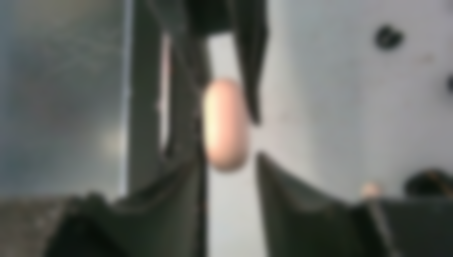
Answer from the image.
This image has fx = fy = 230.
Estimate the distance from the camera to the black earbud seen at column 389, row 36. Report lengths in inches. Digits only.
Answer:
10.3
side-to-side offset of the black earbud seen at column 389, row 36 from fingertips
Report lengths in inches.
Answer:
7.3 right
